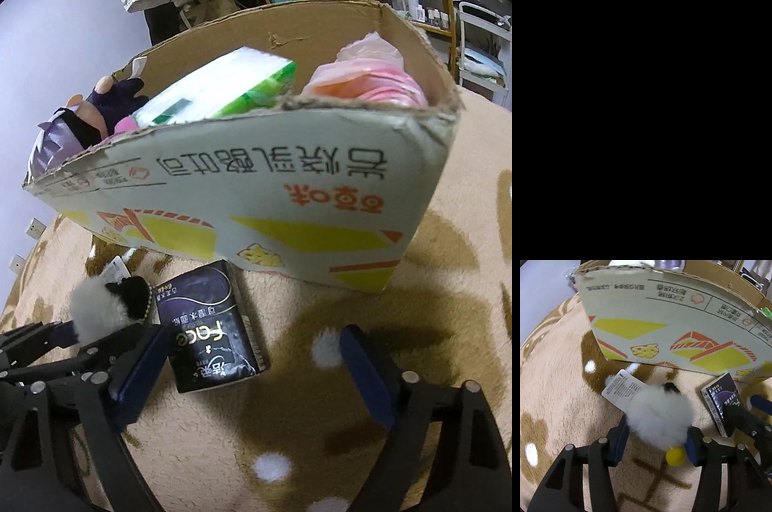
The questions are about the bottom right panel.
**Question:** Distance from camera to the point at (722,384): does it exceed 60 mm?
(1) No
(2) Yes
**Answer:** 2

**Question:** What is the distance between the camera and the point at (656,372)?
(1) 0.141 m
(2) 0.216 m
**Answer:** 1

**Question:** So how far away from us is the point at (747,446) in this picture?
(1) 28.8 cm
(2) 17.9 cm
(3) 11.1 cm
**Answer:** 3

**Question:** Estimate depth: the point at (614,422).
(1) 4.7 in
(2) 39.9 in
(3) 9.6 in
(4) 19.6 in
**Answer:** 1

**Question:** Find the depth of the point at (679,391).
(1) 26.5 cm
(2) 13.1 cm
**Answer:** 2

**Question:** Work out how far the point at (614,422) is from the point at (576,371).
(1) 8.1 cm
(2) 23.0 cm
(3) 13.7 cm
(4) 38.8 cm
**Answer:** 1

